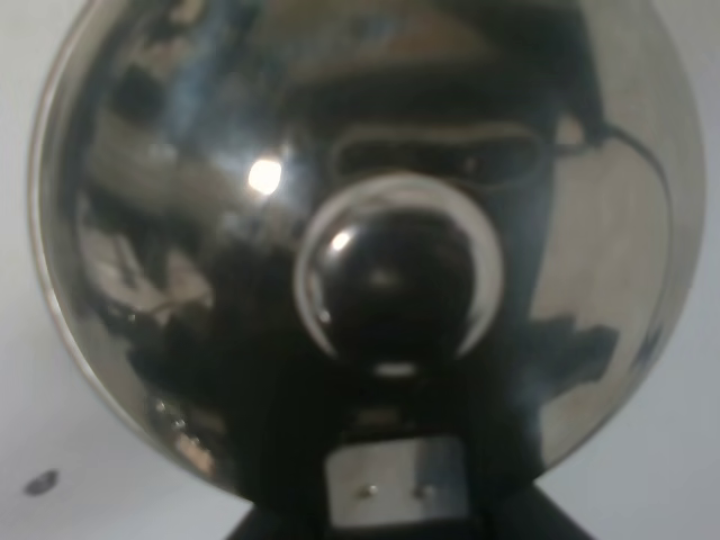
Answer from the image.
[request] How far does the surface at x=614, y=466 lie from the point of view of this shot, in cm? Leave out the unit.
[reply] 33.4
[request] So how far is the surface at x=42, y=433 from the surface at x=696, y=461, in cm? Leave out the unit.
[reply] 27.2
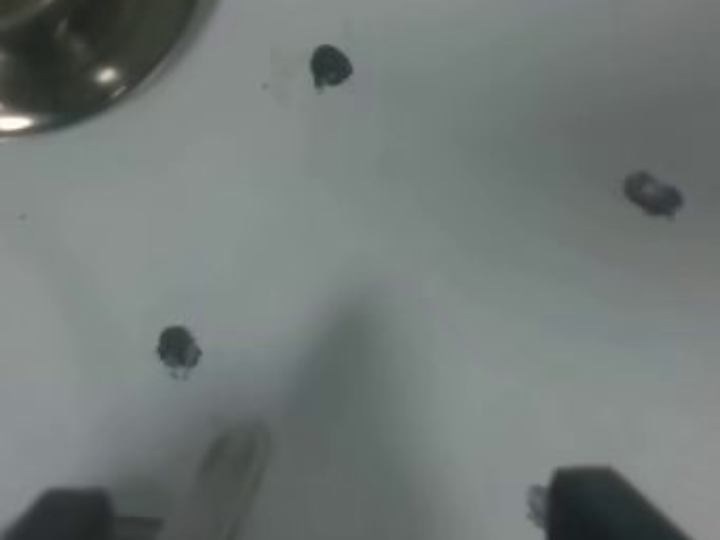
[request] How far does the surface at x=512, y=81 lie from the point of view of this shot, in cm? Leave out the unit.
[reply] 28.6
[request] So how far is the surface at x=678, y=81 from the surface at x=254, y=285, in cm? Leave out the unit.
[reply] 10.3
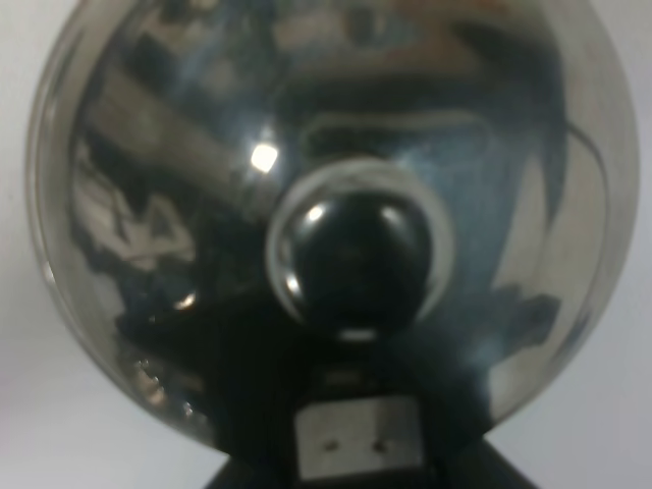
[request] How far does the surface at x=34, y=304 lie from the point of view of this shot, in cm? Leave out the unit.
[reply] 21.4
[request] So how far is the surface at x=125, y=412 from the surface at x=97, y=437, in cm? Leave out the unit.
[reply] 1.6
